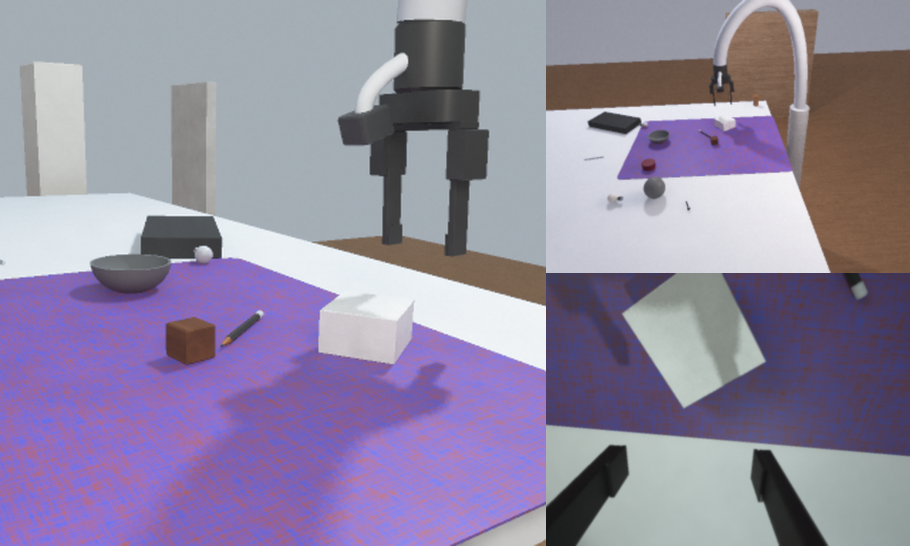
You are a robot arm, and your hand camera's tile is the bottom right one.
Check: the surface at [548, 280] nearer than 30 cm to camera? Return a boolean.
true
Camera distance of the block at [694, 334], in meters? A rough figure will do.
0.12
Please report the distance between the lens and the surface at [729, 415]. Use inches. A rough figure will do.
7
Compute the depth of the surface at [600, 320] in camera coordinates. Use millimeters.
147
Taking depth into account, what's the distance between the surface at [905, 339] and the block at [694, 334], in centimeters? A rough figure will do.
16
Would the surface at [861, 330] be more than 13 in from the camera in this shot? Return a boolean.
false
